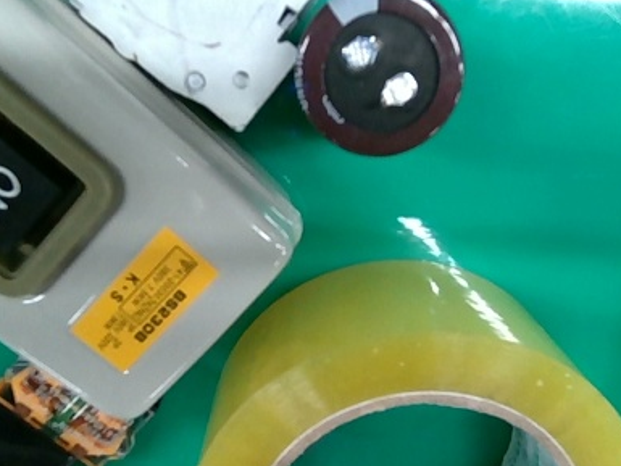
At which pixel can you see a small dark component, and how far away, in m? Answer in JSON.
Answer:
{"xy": [10, 461], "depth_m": 0.155}

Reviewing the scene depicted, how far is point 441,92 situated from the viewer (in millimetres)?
114

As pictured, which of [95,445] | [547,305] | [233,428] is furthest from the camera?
[547,305]

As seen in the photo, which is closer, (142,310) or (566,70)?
(142,310)

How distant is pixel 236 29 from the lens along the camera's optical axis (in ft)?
0.410

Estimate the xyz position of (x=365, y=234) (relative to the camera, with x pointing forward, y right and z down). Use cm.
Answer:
(17.3, 1.5, 0.1)

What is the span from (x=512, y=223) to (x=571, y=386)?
0.053 metres

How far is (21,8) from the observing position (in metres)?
0.111

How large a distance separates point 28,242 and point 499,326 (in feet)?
0.329

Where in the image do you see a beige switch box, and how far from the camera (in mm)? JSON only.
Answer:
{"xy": [16, 186], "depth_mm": 113}

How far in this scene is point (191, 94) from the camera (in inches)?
5.06

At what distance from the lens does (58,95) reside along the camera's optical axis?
0.368ft

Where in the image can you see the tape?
(437,415)

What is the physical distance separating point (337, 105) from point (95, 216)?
1.94 inches

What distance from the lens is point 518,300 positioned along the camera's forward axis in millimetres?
179

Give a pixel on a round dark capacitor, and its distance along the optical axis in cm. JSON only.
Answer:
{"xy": [381, 70], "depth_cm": 11.2}

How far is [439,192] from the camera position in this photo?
0.558ft

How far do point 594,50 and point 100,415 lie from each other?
0.509 ft

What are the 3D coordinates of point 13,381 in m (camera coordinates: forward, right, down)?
(0.151, -0.073, 0.037)

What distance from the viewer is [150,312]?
0.124 m

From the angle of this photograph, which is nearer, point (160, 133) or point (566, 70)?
point (160, 133)
